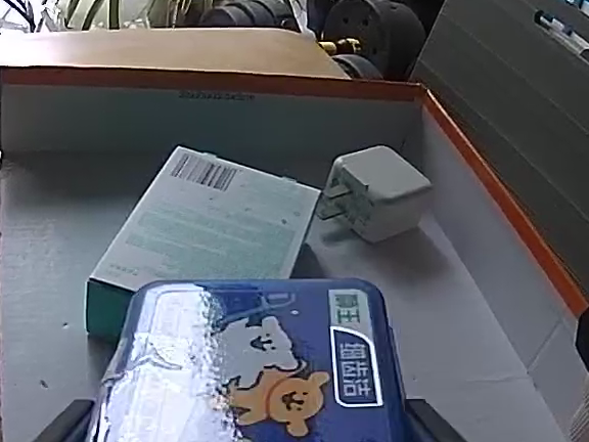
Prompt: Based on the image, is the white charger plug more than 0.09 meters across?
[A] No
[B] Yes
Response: A

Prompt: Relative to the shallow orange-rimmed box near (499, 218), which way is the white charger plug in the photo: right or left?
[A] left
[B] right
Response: A

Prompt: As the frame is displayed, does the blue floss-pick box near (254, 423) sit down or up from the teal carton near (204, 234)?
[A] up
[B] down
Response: B

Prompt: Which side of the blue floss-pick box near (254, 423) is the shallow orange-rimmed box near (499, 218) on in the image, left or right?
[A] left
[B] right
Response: B

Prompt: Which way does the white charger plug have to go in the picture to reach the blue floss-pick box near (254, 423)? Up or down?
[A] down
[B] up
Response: A

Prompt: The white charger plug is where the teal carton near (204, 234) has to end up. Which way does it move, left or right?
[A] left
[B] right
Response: B

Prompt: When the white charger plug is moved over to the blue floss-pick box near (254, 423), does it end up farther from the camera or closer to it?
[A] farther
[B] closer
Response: B

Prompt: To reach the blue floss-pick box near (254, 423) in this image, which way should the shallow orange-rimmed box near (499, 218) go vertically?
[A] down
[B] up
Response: A

